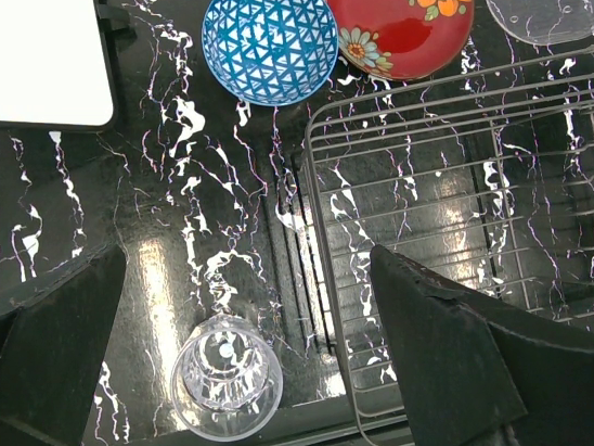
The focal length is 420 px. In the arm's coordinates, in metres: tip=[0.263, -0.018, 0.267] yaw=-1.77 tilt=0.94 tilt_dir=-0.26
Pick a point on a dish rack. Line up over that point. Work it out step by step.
Dish rack: at (467, 173)
Where the gripper would land: (226, 236)
Gap right in the picture ≈ 0.244 m
Gap up in the picture ≈ 0.067 m
Picture right, in the arm's axes = (cos(yaw), sin(yaw)) = (cos(-1.77), sin(-1.77)) = (-0.198, -0.980)
Picture up, in the arm's axes = (-sin(yaw), cos(yaw)) = (0.980, -0.198)
Move = gap right · picture right + gap up · picture up = 0.244 · (-0.198, -0.980) + 0.067 · (0.980, -0.198) = (0.017, -0.252) m
Goal = tip + move = (0.263, -0.018) + (0.017, -0.252) = (0.280, -0.270) m
Length of the move = √(0.017² + (-0.252)²) = 0.253 m
Lined up before moving (within 0.02 m)? 0.253 ≥ 0.02, so no
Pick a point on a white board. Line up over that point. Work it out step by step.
White board: at (3, 39)
Where the gripper would land: (226, 236)
Gap right in the picture ≈ -0.169 m
Gap up in the picture ≈ 0.142 m
Picture right, in the arm's axes = (cos(yaw), sin(yaw)) = (cos(-1.77), sin(-1.77)) = (-0.198, -0.980)
Picture up, in the arm's axes = (-sin(yaw), cos(yaw)) = (0.980, -0.198)
Move = gap right · picture right + gap up · picture up = -0.169 · (-0.198, -0.980) + 0.142 · (0.980, -0.198) = (0.173, 0.138) m
Goal = tip + move = (0.263, -0.018) + (0.173, 0.138) = (0.436, 0.120) m
Length of the move = √(0.173² + 0.138²) = 0.221 m
Lined up before moving (within 0.02 m)? 0.221 ≥ 0.02, so no
